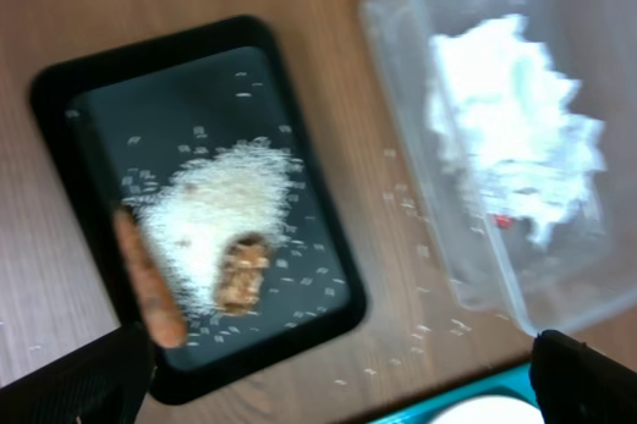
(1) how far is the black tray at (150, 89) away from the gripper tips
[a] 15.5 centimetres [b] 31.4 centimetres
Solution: b
